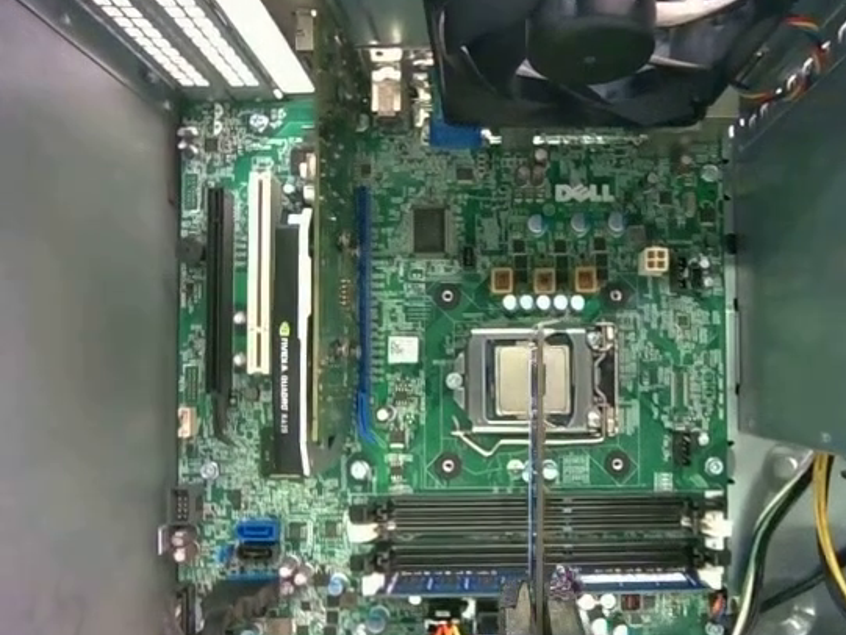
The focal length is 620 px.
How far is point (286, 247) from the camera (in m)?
0.205
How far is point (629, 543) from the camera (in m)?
0.270
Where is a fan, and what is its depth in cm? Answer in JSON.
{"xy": [645, 53], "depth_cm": 18.1}
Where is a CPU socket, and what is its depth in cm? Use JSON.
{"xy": [494, 363], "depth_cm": 27.2}
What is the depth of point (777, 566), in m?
0.287
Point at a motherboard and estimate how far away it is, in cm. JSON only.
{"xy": [380, 260], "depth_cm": 27.7}
